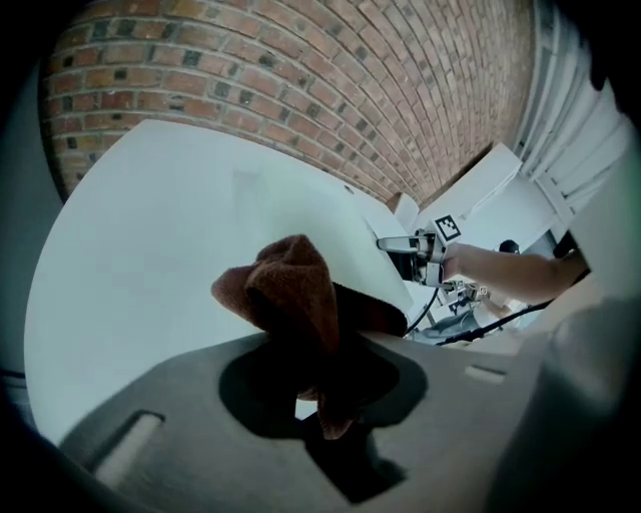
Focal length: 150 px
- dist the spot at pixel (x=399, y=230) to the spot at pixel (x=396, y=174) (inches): 13.4
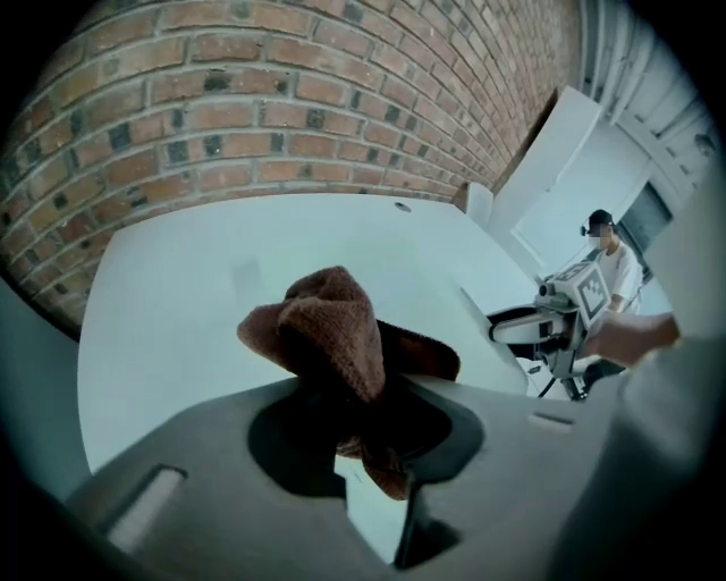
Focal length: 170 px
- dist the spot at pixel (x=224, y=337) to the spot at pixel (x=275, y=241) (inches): 6.6
